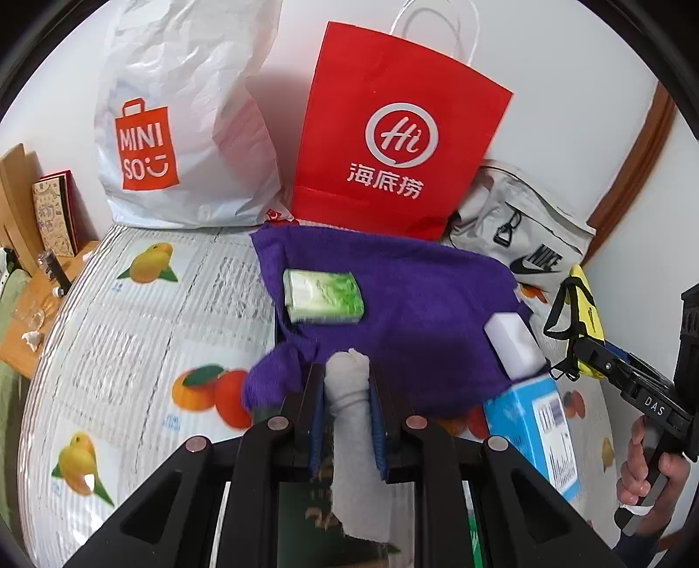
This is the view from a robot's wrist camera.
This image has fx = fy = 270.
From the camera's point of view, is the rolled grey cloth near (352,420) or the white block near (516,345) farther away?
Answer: white block
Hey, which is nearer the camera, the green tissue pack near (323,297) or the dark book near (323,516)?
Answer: dark book
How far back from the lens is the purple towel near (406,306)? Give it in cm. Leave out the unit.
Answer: 31.1
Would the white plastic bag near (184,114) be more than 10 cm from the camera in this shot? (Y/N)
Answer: Y
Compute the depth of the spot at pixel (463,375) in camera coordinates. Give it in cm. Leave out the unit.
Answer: 27.3
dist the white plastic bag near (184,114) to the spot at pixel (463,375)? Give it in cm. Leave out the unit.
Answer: 38.6
